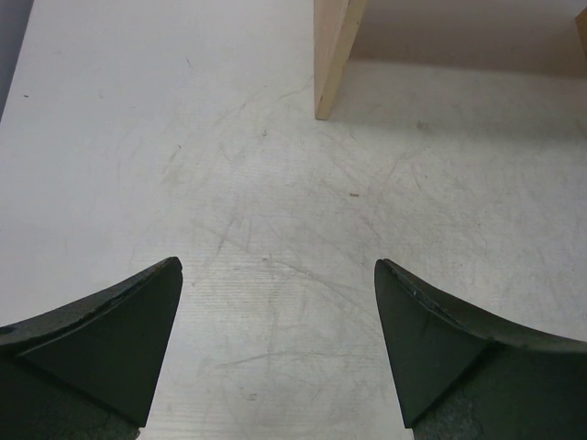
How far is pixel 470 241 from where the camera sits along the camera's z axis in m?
0.401

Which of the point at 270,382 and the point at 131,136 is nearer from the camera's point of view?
the point at 270,382

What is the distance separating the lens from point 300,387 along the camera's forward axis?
340 mm

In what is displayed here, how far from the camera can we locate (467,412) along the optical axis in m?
0.073

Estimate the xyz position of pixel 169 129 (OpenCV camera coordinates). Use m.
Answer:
(-0.138, -0.106, 0.404)

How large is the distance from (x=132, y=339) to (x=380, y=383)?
30.3 centimetres

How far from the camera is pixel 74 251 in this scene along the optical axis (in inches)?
14.01

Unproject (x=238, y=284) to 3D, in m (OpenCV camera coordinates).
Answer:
(-0.053, 0.061, 0.363)

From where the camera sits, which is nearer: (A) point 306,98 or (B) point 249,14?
(A) point 306,98

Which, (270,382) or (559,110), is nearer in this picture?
(270,382)

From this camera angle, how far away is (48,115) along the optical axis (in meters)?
0.395

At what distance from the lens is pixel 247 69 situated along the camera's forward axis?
438 millimetres

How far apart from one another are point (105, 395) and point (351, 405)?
0.301m

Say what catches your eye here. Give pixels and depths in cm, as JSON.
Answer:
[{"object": "worktop", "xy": [138, 137], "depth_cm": 39.8}]

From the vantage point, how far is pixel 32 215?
0.362 m

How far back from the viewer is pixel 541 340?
0.068 m

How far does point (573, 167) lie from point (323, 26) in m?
0.352

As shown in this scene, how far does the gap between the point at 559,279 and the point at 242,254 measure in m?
0.351
